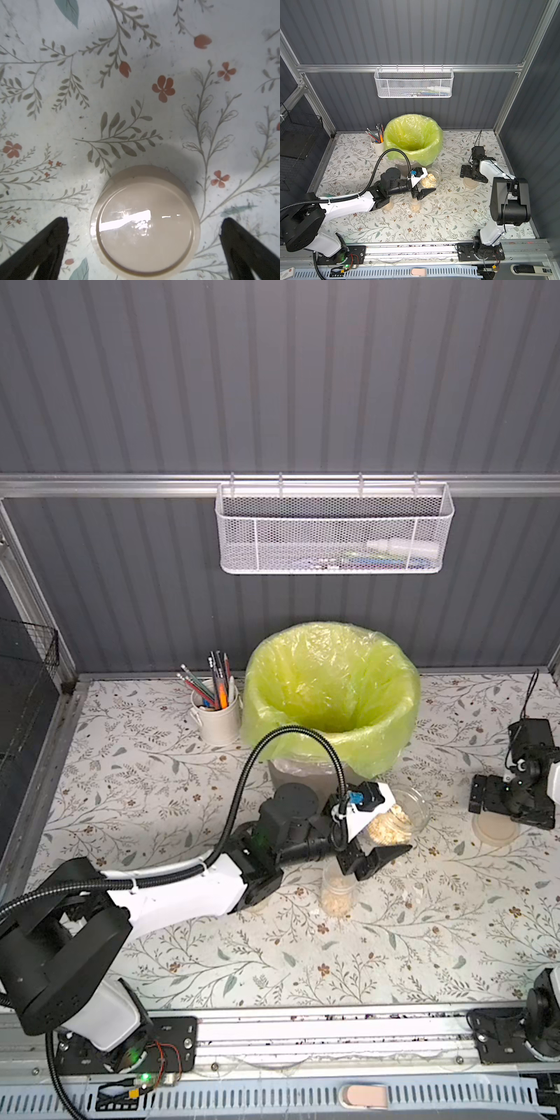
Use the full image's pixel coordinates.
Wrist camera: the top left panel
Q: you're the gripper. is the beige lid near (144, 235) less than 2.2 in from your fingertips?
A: yes
